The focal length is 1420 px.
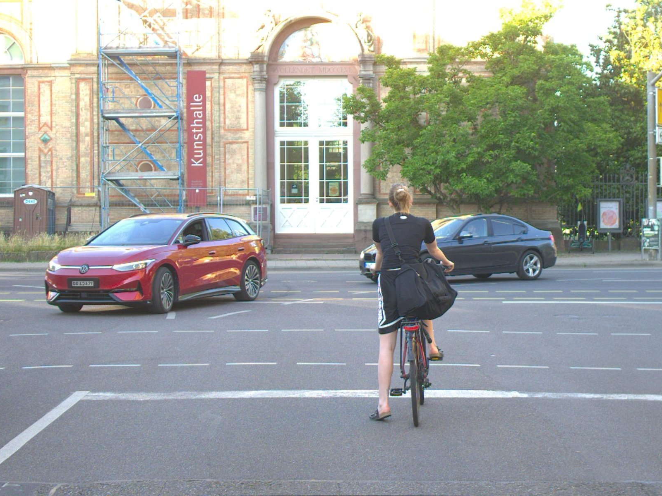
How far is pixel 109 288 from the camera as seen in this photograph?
21.7m

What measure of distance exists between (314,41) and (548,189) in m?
9.31

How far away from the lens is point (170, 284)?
855 inches

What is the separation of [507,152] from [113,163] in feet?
45.2

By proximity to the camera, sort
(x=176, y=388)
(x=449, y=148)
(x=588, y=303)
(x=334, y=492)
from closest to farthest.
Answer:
1. (x=334, y=492)
2. (x=176, y=388)
3. (x=588, y=303)
4. (x=449, y=148)

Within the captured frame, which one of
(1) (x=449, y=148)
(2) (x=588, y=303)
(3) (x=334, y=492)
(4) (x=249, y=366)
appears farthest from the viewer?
(1) (x=449, y=148)

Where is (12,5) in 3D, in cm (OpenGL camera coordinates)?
(-1091, 824, -4862)

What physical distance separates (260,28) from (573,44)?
10392 millimetres

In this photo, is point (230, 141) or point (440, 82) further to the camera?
point (230, 141)

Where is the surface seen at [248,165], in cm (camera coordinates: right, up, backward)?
(-278, 278, -4772)

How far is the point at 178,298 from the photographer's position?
21724 mm

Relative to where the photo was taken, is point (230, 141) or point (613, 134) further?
point (230, 141)

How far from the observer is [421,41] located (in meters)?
47.5

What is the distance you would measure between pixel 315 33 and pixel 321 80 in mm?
1598

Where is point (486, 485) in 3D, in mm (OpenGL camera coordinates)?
(891, -1346, -8099)

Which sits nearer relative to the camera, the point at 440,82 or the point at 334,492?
the point at 334,492

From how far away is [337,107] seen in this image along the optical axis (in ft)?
157

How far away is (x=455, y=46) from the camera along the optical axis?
47574mm

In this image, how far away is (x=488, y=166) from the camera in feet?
145

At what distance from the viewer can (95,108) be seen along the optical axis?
47661mm

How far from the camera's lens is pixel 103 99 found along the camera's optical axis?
47.7 m

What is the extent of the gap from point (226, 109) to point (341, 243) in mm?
5959

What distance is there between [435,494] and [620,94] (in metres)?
45.4
